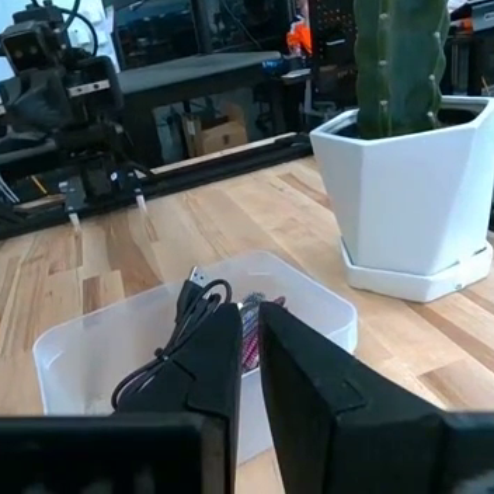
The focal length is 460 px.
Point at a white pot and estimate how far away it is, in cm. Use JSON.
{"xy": [407, 183], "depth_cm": 33.7}
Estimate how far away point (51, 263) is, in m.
0.606
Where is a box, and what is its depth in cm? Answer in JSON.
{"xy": [215, 135], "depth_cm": 345.9}
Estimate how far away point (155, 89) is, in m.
1.090
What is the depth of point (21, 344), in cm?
44.0
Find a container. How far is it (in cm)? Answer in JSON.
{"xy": [90, 351], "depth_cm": 33.8}
